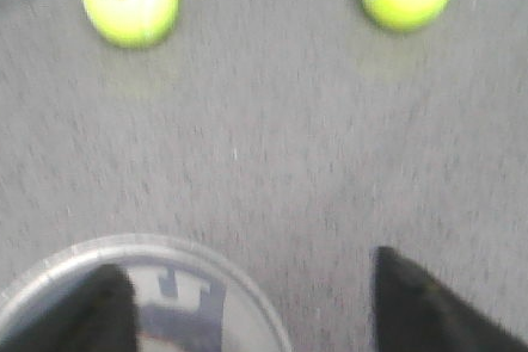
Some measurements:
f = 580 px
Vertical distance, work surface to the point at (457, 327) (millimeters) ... 254
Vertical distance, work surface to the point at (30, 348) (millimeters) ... 251
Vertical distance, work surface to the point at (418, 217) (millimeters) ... 0
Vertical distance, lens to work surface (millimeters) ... 340
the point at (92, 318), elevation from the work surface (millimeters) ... 241
